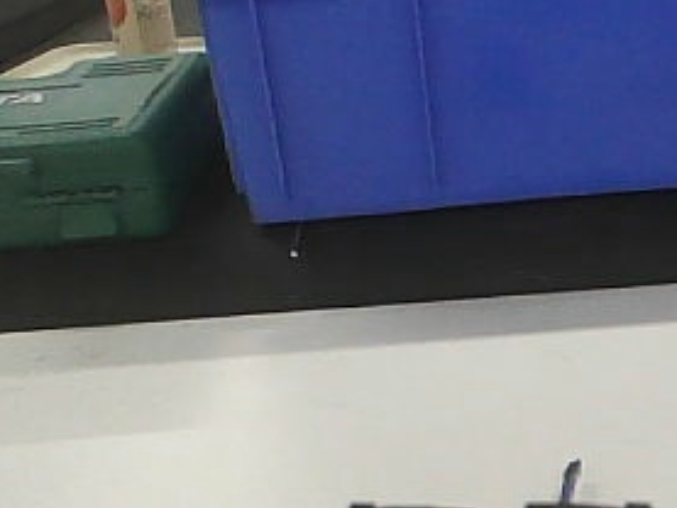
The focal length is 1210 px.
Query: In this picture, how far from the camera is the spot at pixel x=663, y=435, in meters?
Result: It's roughly 0.567 meters from the lens.
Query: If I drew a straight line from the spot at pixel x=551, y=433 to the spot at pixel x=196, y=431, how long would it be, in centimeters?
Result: Roughly 18.5 centimeters.
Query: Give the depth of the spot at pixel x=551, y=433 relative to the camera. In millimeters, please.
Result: Depth: 586 millimeters.
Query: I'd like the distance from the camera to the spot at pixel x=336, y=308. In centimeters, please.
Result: It's about 76.9 centimeters away.
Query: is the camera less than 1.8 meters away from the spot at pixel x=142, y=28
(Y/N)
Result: Y
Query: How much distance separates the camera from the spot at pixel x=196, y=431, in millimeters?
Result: That's 642 millimeters.
